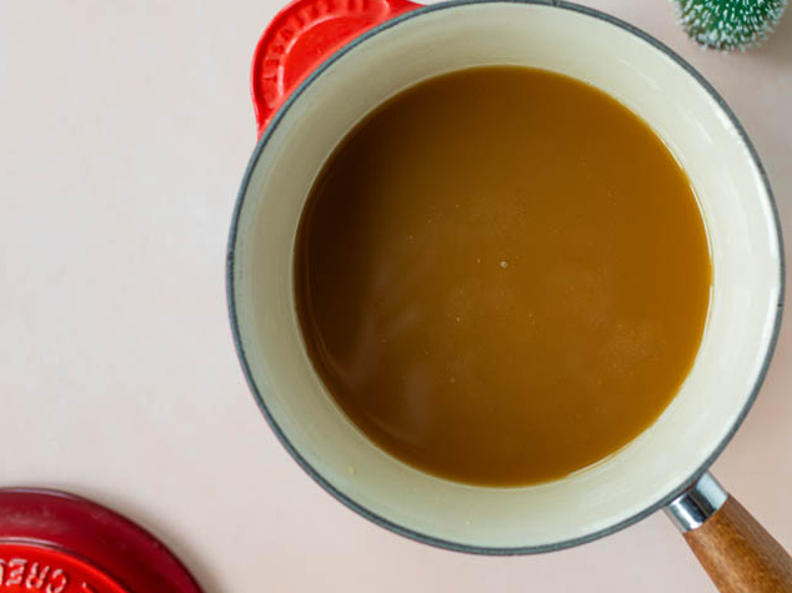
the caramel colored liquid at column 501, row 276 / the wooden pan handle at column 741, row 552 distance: 12cm
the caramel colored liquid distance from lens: 38cm
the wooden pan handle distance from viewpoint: 35cm
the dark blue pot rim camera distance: 35cm
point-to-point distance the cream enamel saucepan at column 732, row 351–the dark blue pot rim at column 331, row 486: 14cm
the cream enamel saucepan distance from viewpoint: 37cm
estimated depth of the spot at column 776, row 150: 41cm
